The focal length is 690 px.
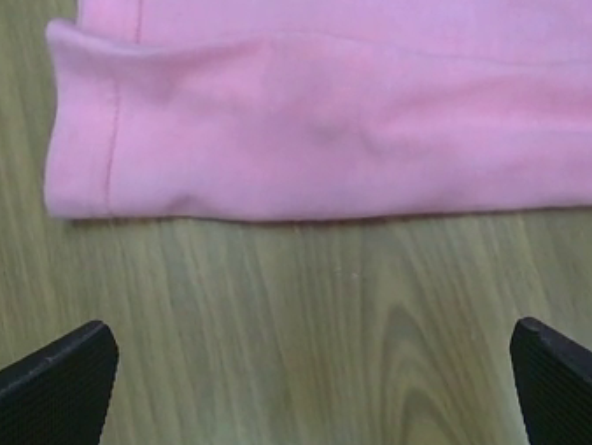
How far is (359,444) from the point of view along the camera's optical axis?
234 millimetres

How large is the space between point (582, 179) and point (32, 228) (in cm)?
20.2

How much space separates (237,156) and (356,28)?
0.065 metres

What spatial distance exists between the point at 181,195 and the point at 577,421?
6.95 inches

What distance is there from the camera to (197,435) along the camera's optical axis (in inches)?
9.61

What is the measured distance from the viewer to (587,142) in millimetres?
233

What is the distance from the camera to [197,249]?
254mm

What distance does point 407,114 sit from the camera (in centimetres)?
24.7

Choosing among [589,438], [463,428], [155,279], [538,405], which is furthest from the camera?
[155,279]

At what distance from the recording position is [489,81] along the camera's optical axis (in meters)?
0.243

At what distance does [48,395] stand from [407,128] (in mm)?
164

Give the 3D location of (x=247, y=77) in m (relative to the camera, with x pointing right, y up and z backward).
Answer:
(-0.017, 0.053, -0.258)

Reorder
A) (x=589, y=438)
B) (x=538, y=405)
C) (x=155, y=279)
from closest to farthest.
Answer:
(x=589, y=438)
(x=538, y=405)
(x=155, y=279)

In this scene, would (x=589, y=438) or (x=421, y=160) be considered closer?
(x=589, y=438)

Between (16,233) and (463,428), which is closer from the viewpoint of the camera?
(463,428)

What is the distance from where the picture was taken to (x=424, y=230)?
24.2cm

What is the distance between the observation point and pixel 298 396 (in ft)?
0.789

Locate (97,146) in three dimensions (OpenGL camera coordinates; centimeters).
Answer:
(-7.3, 2.8, -25.9)

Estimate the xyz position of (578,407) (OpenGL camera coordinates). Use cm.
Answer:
(4.5, -2.9, -10.6)

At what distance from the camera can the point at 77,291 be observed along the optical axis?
259mm

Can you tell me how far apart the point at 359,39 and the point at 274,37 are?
32 millimetres

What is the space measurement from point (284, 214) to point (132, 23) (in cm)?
9.7
